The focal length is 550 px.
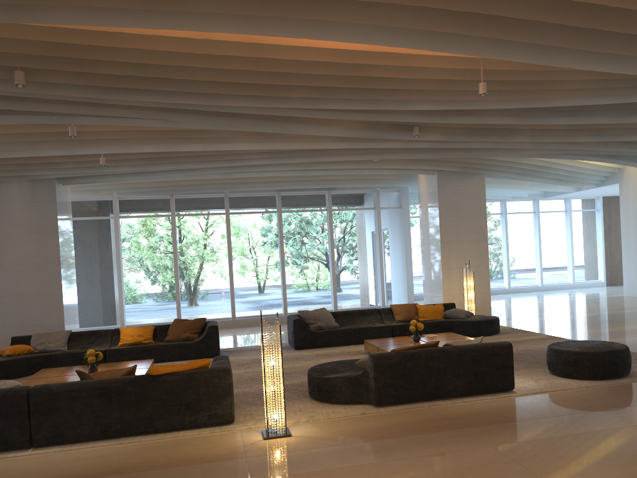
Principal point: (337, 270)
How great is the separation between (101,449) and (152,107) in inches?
160

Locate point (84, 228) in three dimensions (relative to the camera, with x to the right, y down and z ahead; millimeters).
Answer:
(-6355, -1057, 13840)

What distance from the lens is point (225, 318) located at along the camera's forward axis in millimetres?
14571

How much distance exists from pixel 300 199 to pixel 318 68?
8.82m

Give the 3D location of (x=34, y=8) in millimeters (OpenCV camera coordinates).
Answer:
(-2252, -1949, 4098)

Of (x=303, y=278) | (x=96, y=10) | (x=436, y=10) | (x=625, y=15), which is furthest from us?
(x=303, y=278)

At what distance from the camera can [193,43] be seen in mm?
5686

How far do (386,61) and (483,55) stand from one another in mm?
1367

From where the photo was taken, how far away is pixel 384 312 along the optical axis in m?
11.2

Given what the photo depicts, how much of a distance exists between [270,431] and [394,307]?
6.15 metres

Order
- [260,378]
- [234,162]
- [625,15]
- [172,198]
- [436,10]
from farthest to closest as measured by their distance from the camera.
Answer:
[172,198], [234,162], [260,378], [625,15], [436,10]

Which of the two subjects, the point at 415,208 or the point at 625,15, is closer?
the point at 625,15

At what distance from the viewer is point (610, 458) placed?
420cm

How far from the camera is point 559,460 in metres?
4.22

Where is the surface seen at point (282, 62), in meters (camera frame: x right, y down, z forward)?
(-0.61, -2.33, 6.16)

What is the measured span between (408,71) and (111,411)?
4.98 meters

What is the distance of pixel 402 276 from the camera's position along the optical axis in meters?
15.8

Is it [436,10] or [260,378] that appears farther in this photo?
[260,378]

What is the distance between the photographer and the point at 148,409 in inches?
211

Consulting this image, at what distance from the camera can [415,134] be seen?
868cm

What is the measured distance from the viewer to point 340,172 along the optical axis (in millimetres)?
12228

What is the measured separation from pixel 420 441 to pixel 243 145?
594 cm

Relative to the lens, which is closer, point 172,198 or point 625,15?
point 625,15
